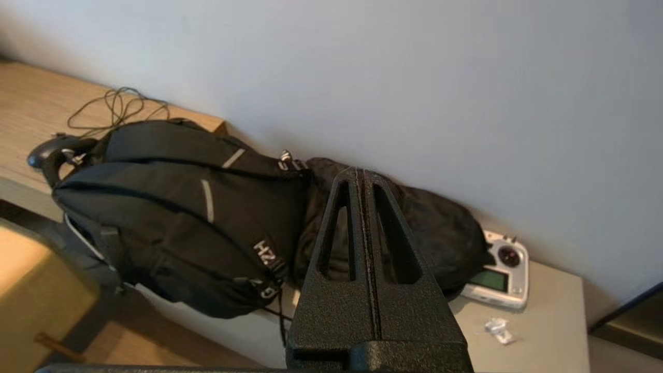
Of the two, point (198, 349) and point (587, 108), the one nearest the camera is point (587, 108).
From where the picture was taken, point (24, 129) is about 0.828 meters away.
In the comparison between point (408, 97) and point (24, 316), the closer to the camera is point (408, 97).
Measured from the camera, point (182, 56) is 0.739 meters away.
From where the picture was taken, point (254, 268) is about 0.548 meters away.
